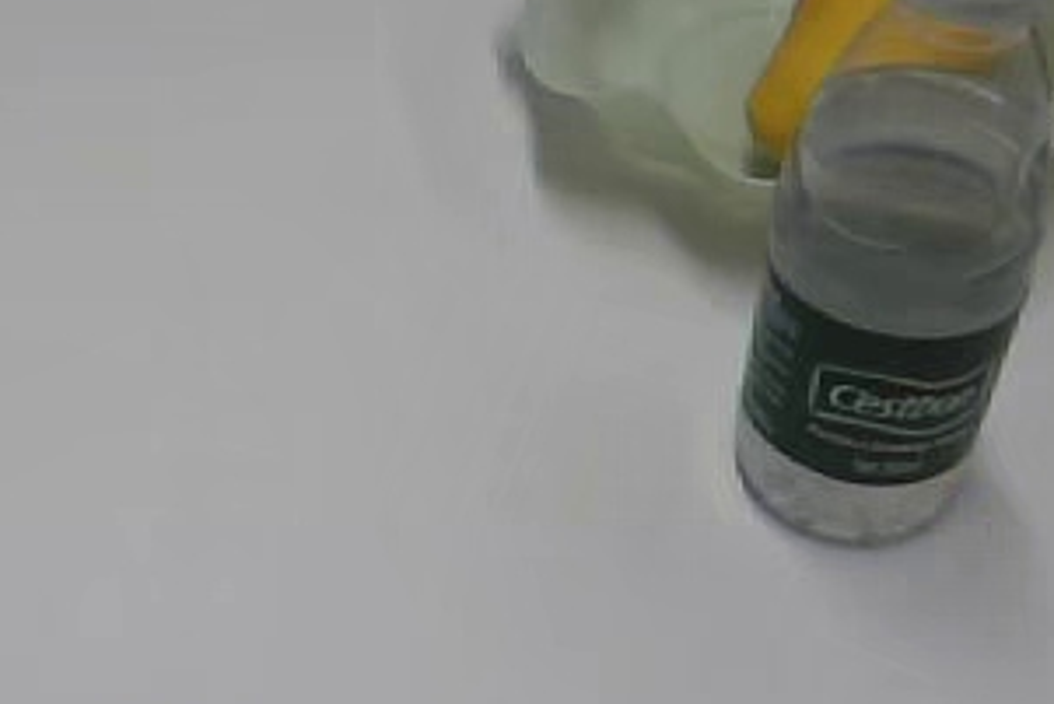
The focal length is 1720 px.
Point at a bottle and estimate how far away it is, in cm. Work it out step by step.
Location: (908, 208)
Edges: (781, 182), (1037, 226)
Span in pixels = sqrt((1037 - 781)**2 + (226 - 182)**2) = 260 px
Real span ~ 5.6 cm
Depth = focal length * real span / span in pixels = 1720 * 5.6 / 260 = 37.0 cm
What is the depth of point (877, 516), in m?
0.44
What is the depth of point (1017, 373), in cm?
49.1
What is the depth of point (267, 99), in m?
0.58
